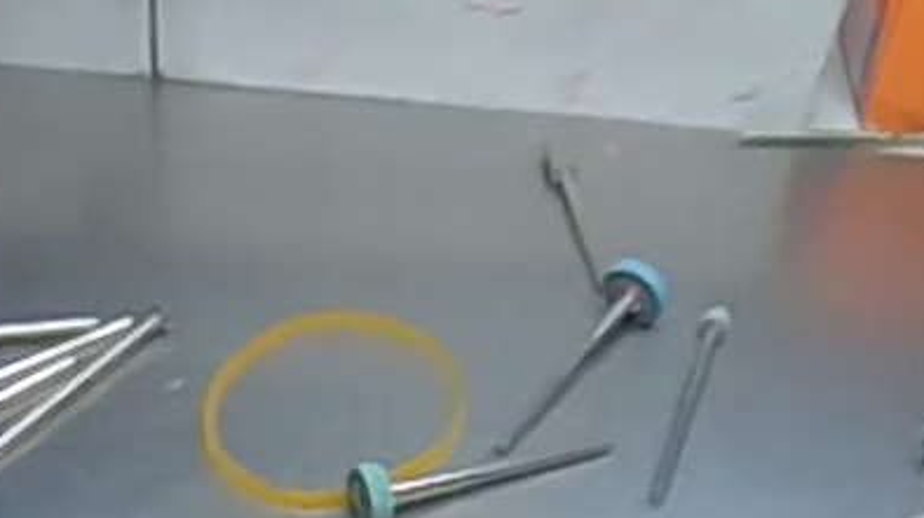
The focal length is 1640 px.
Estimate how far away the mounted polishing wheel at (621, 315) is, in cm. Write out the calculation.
Endpoints: (632, 258), (507, 456)
Real size ~ 3.8 cm
Size in the image = sqrt((632 - 507)**2 + (456 - 258)**2) = 234 px
Depth = focal length * real size / size in the image = 1640 * 3.8 / 234 = 26.6 cm
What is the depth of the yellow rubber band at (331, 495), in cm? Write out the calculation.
Endpoints: (197, 411), (468, 411)
Real size ~ 4.3 cm
Size in the image = 468 - 197 = 271 px
Depth = focal length * real size / size in the image = 1640 * 4.3 / 271 = 26.0 cm
